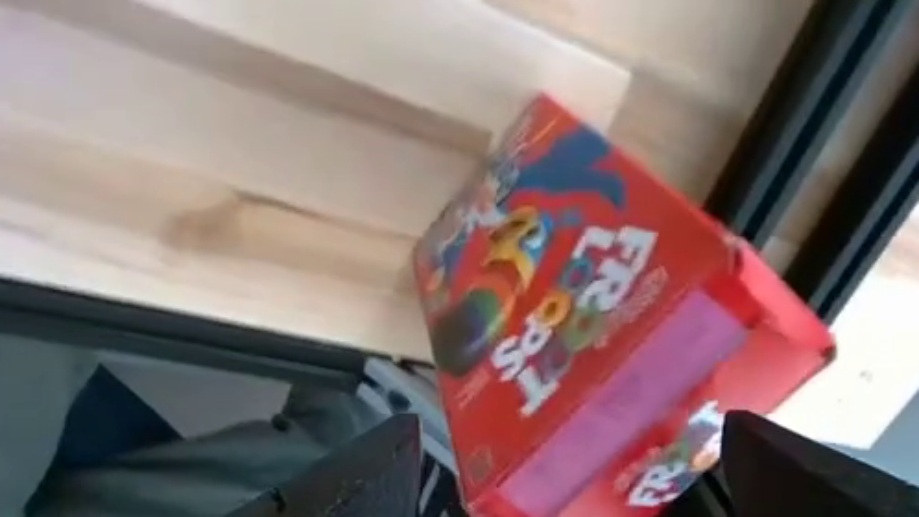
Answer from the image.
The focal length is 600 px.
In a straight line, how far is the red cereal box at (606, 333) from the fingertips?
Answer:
~0.8 in.
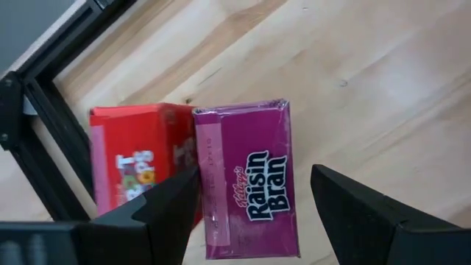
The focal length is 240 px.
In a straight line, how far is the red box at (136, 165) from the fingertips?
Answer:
~2.3 in.
